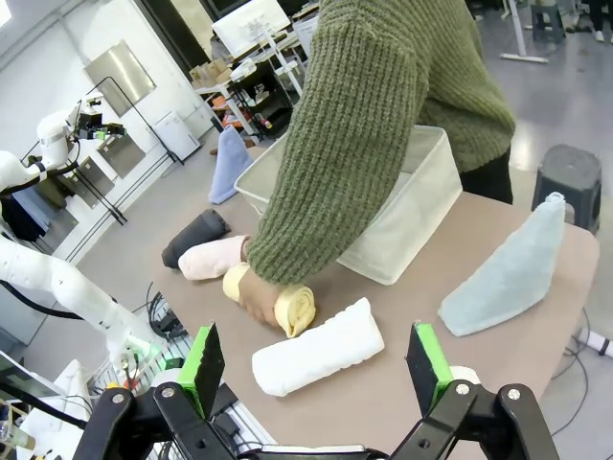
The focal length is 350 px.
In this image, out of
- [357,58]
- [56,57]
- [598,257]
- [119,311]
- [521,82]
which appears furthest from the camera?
[56,57]

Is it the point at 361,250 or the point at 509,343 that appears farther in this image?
the point at 361,250

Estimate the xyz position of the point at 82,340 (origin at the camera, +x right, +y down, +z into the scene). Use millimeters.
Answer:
(-2046, 940, 2611)

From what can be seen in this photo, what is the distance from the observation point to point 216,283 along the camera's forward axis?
2.752 ft

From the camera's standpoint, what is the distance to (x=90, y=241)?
3.787 metres

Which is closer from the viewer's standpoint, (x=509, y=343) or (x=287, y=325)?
(x=509, y=343)

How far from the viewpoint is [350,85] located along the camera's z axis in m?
0.401

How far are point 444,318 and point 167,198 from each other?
142.28 inches

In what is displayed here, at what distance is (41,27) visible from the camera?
105.52 inches

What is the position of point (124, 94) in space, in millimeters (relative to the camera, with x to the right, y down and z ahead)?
(-2280, -1785, 3680)

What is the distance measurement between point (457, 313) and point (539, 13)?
3.622 m

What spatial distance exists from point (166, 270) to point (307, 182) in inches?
28.13

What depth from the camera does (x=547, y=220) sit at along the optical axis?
34.1cm

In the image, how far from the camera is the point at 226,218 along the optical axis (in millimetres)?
1019

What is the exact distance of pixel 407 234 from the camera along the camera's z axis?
1.920ft

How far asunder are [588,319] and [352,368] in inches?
48.22

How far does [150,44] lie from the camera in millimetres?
3683

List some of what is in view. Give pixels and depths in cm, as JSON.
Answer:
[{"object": "yellow roll", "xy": [295, 309], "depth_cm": 59.0}, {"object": "white roll", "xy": [317, 359], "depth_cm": 50.3}]
